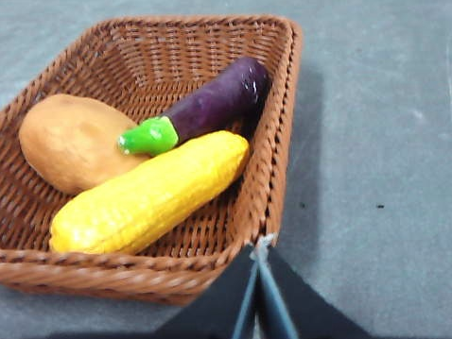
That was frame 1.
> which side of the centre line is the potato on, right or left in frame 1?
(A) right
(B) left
B
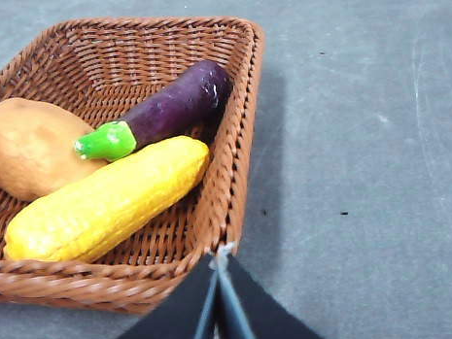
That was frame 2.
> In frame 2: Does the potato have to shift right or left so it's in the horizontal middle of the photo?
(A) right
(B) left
A
